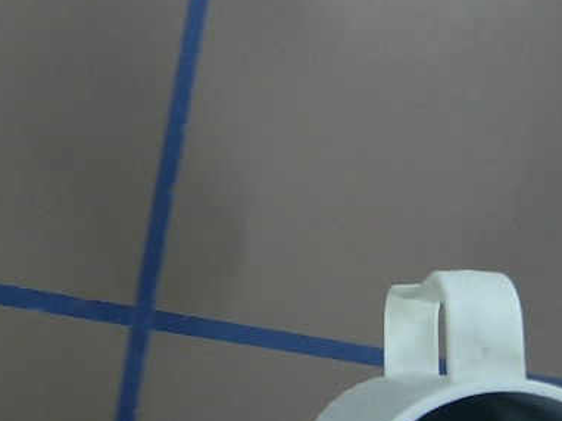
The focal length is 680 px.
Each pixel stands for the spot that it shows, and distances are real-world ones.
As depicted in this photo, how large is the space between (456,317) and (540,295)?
0.798 feet

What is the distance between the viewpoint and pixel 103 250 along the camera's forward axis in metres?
0.342

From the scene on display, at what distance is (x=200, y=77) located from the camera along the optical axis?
0.363m

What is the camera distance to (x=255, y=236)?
1.187 ft

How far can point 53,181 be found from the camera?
1.115ft

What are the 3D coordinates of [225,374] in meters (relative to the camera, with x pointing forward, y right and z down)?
(0.351, -0.028, 0.084)

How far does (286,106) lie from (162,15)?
0.267 feet

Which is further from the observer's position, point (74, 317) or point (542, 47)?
point (542, 47)

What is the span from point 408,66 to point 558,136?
0.336 feet

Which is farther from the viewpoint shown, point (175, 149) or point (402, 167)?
point (402, 167)

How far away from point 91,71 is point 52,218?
78mm

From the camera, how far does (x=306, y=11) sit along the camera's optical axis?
1.249ft

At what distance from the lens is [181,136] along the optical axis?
35.8 centimetres

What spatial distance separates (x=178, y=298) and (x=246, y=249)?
1.69 inches

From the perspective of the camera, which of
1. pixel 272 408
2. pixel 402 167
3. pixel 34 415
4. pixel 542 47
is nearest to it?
pixel 34 415

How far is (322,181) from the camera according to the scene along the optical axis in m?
0.373

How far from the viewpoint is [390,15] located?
0.392 m

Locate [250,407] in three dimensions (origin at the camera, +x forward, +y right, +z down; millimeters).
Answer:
(353, -15, 101)

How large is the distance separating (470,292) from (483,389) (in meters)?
0.025

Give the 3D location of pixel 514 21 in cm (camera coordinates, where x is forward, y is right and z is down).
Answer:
(41.2, 14.0, -11.4)

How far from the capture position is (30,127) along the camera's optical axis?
0.339 meters

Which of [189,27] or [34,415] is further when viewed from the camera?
[189,27]

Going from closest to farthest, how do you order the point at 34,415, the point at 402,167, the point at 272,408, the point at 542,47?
the point at 34,415
the point at 272,408
the point at 402,167
the point at 542,47
